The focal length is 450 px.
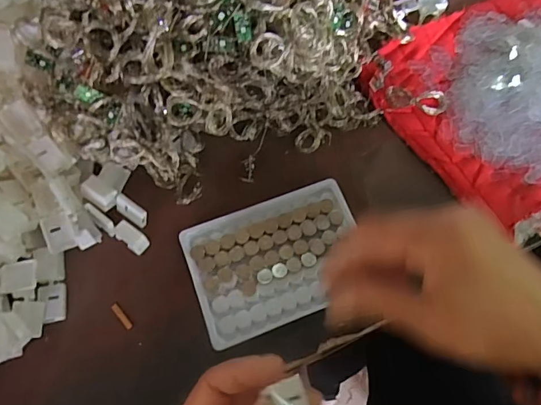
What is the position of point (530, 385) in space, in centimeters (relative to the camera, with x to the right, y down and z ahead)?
(13.3, 9.4, 22.2)

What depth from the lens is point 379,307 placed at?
0.23 meters

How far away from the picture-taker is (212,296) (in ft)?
1.11

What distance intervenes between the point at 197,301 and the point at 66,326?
0.331 feet

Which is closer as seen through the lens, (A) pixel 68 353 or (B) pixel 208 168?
(A) pixel 68 353

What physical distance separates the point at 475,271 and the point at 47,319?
0.30 m

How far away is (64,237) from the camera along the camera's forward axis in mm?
344

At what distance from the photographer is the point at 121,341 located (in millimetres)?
336

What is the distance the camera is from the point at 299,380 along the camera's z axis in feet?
0.77

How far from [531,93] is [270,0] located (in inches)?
9.51

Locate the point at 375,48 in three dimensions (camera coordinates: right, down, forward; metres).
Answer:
(0.096, -0.141, 0.410)

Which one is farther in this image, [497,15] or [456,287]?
[497,15]

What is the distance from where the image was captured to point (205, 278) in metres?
0.34

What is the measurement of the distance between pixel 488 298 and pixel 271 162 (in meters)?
0.23

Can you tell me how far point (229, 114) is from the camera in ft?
1.11

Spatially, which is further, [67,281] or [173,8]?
[67,281]

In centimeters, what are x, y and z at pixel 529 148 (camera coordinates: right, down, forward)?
(21.8, -4.6, 36.7)

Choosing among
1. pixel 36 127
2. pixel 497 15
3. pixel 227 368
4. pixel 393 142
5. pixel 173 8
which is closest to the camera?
pixel 227 368

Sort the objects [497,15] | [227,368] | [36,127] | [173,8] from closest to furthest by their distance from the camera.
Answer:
[227,368], [173,8], [36,127], [497,15]

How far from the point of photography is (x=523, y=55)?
1.267 ft

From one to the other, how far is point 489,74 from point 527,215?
0.429 feet

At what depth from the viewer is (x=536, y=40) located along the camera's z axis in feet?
1.28

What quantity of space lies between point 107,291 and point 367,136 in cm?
24.2
